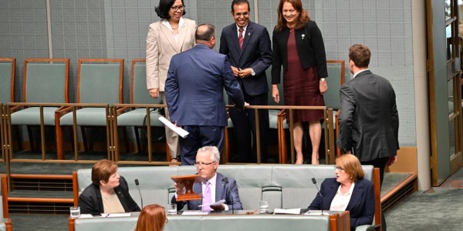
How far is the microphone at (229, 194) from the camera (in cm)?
1491.4
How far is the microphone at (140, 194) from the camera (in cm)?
1465.6
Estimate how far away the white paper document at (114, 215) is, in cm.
1371.1
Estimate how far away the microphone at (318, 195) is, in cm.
1426.6
